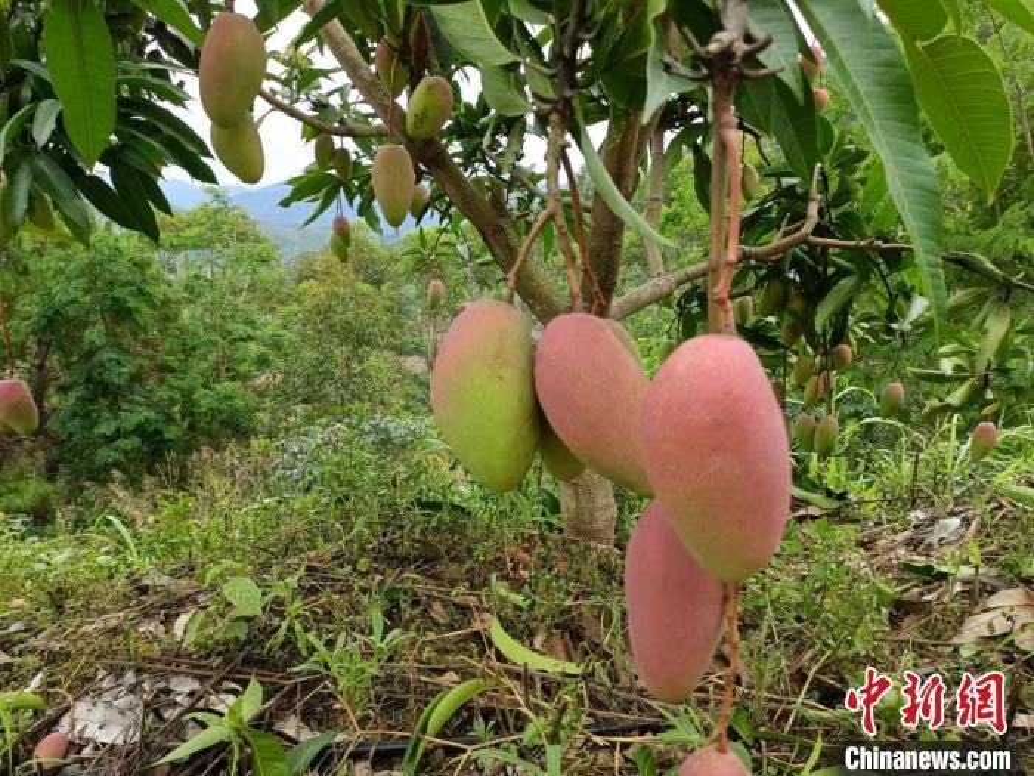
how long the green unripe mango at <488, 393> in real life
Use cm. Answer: 13.1 cm
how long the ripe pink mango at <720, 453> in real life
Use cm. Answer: 13.6 cm
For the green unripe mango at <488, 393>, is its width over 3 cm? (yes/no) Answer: yes
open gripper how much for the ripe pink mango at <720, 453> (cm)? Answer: 7.9 cm
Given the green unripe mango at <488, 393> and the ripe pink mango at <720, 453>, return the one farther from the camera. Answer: the green unripe mango
